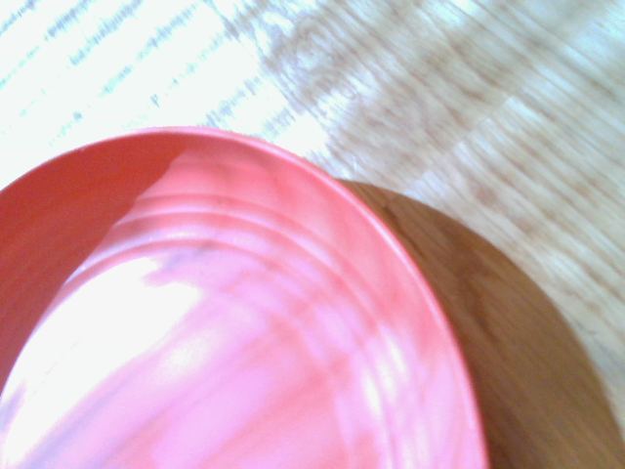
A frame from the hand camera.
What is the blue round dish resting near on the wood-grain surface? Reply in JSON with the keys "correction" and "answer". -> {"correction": "The round dish is pinkish red, not blue.", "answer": "Its own brown shadow on the wood-grain surface"}
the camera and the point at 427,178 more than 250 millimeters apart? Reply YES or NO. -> NO.
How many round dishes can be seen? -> Just one
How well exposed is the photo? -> Bright light has overexposed parts of it, washing them out to white.
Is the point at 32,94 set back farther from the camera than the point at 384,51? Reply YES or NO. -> YES.
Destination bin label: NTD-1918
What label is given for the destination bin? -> NTD-1918
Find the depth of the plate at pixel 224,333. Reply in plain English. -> Close to 172 millimeters.
